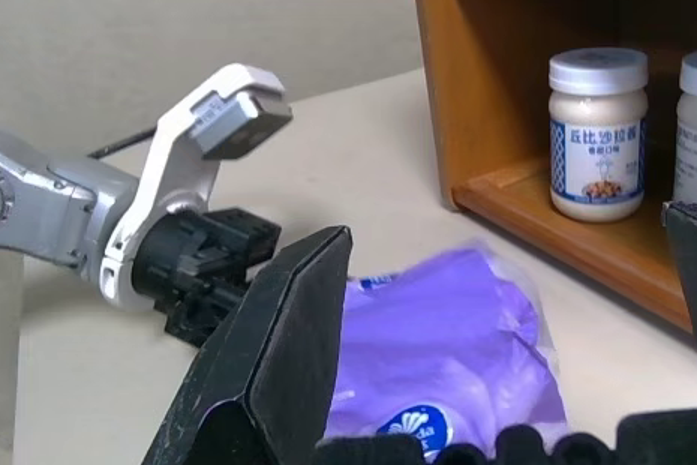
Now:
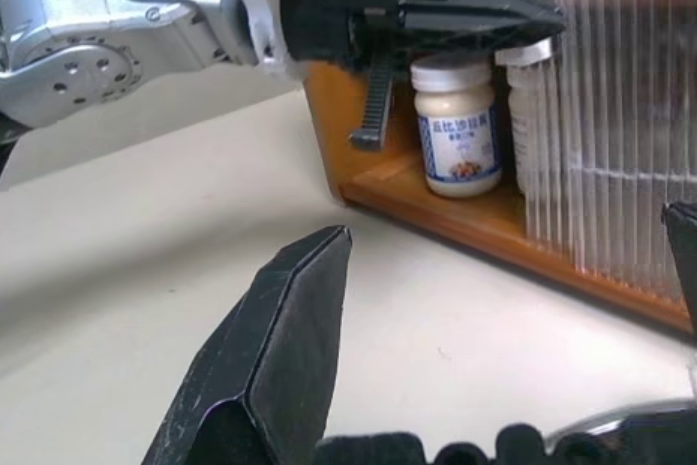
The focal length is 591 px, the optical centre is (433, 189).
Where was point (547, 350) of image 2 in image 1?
out of view
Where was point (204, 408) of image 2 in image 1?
on the gripper
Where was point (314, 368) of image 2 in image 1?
on the gripper
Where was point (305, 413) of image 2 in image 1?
on the gripper
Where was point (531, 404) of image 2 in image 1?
out of view
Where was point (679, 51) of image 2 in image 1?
out of view
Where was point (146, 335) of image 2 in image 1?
hidden
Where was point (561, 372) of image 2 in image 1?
out of view
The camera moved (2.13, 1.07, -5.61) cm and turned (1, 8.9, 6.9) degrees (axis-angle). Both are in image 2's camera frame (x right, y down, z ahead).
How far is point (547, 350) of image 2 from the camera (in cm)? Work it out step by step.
Same point in image 1: out of view, so can't triangulate
Estimated depth: about 27.8 cm
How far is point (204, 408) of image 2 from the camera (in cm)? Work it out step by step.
Same point in image 1: it moves with the camera, so can't triangulate
Estimated depth: about 6.3 cm
